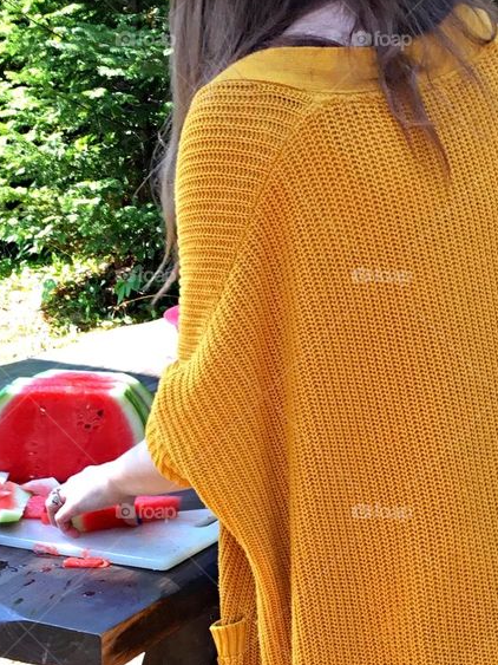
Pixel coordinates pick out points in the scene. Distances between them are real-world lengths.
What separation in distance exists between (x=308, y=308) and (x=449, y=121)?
0.90ft

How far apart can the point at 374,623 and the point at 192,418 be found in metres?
0.33

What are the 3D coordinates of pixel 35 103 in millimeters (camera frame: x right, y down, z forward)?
(-1158, -1245, 6596)

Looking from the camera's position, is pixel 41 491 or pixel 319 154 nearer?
pixel 319 154

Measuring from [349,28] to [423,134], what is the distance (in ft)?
0.49

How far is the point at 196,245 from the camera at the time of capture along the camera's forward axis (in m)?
1.32

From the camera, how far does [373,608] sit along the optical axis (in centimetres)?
133

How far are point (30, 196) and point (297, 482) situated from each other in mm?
5609

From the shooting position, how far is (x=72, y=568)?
5.23 ft

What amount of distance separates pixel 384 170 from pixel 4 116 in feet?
19.9

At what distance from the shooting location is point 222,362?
1.30 meters

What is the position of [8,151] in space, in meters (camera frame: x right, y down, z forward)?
(-1.32, -0.99, 6.64)

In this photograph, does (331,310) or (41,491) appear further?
(41,491)

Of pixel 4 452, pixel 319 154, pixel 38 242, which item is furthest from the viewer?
pixel 38 242

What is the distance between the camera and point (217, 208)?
1.30m

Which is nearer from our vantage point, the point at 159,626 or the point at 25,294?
the point at 159,626

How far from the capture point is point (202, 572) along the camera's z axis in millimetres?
1602

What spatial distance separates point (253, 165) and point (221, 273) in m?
0.12

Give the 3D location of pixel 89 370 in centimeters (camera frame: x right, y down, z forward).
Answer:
(-32, 8, 236)

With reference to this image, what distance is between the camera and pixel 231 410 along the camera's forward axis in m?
1.32

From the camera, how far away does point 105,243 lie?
659 cm

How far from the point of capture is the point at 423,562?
4.32 feet

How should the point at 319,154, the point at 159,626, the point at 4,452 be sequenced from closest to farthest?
the point at 319,154
the point at 159,626
the point at 4,452
